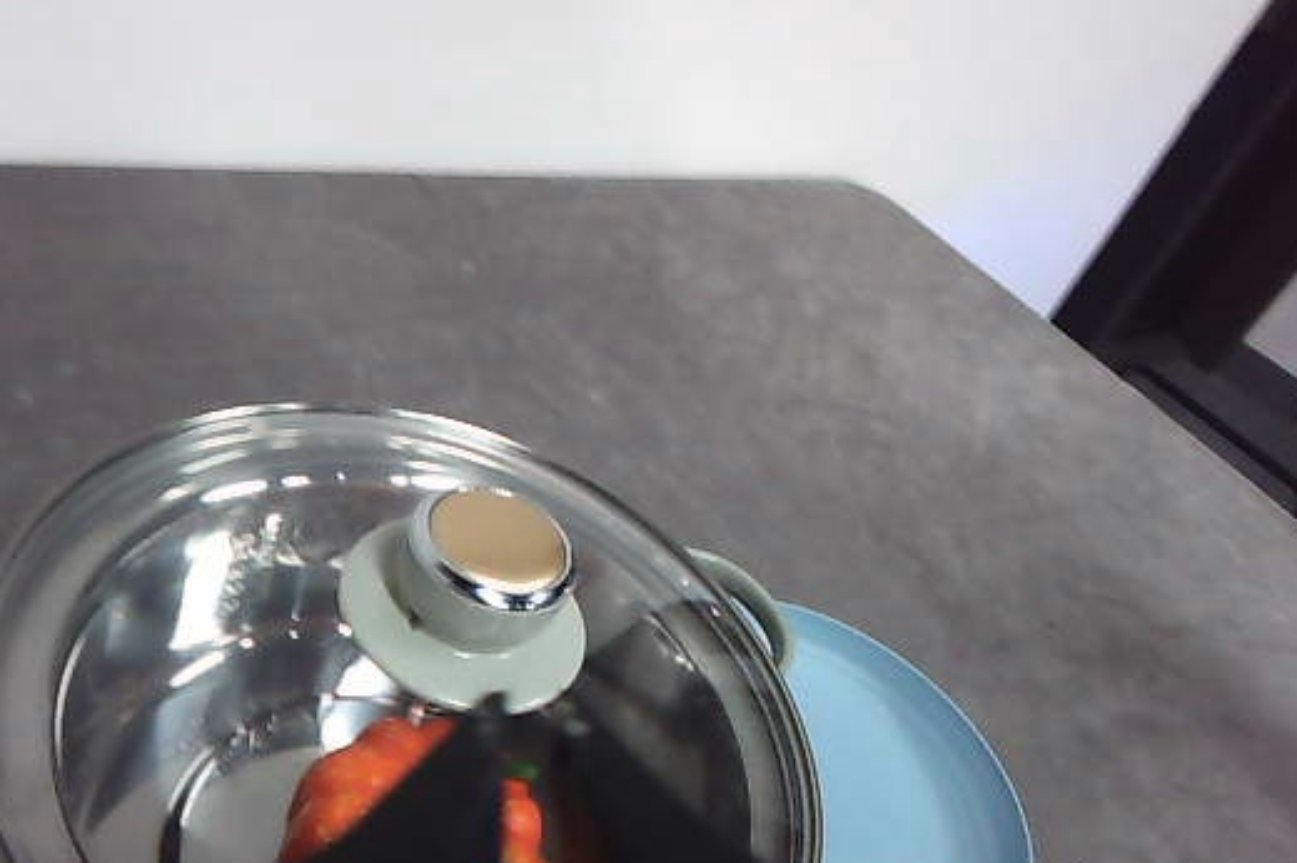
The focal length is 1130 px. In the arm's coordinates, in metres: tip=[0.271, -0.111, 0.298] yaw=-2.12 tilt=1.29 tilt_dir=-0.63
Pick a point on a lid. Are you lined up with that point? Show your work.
Lid: at (220, 604)
Spot straight below the gripper: below the image
Gap right in the image ≈ -0.056 m
Gap up in the image ≈ 0.190 m
Image right, in the arm's axes = (cos(yaw), sin(yaw)) = (cos(-2.12), sin(-2.12)) = (-0.522, -0.853)
Image up, in the arm's axes = (-sin(yaw), cos(yaw)) = (0.853, -0.522)
Move = gap right × image right + gap up × image up = -0.056 × (-0.522, -0.853) + 0.190 × (0.853, -0.522) = (0.191, -0.051) m
Goal = tip + move = (0.271, -0.111) + (0.191, -0.051) = (0.462, -0.162) m
Length of the move = √(0.191² + (-0.051)²) = 0.198 m
Lined up (within 0.02 m)? 0.198 ≥ 0.02, so no
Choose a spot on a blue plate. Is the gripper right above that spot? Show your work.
Blue plate: at (924, 824)
Spot straight below the gripper: below the image
Gap right in the image ≈ 0.268 m
Gap up in the image ≈ 0.237 m
Image right, in the arm's axes = (cos(yaw), sin(yaw)) = (cos(-2.12), sin(-2.12)) = (-0.522, -0.853)
Image up, in the arm's axes = (-sin(yaw), cos(yaw)) = (0.853, -0.522)
Move = gap right × image right + gap up × image up = 0.268 × (-0.522, -0.853) + 0.237 × (0.853, -0.522) = (0.062, -0.352) m
Goal = tip + move = (0.271, -0.111) + (0.062, -0.352) = (0.333, -0.463) m
Length of the move = √(0.062² + (-0.352)²) = 0.357 m
Lined up (within 0.02 m)? 0.357 ≥ 0.02, so no
